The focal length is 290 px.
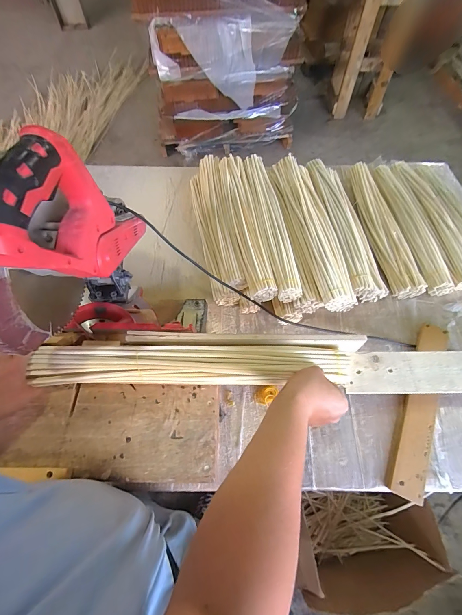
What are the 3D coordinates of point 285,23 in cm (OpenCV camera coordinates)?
(29.1, -152.3, 155.1)

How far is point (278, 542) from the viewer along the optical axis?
0.789 ft

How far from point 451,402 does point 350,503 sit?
630 millimetres

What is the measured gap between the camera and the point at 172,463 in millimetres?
479

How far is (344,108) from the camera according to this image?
2.32 meters

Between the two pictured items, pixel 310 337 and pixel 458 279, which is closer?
pixel 310 337

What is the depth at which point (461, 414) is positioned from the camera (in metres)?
0.62

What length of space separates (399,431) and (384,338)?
0.706ft

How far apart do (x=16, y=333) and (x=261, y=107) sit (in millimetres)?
2205

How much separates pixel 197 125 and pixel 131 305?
1926 millimetres

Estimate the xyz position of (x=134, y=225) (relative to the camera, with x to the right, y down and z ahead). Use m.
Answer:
(-0.184, -0.156, 0.550)

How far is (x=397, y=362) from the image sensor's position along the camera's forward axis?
0.54 metres

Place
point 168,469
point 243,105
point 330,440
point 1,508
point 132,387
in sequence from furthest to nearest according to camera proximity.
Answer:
point 243,105
point 330,440
point 132,387
point 168,469
point 1,508

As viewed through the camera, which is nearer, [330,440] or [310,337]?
[310,337]

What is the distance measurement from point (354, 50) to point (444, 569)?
285.5cm

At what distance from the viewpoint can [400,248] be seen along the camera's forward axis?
2.561 feet

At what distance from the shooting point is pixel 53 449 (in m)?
0.49

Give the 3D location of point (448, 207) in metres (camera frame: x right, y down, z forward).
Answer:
(0.632, -0.290, 0.841)

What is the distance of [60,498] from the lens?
1.034ft

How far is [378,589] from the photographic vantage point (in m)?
0.77

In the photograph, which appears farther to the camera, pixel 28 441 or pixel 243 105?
pixel 243 105

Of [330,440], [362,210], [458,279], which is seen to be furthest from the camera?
[362,210]
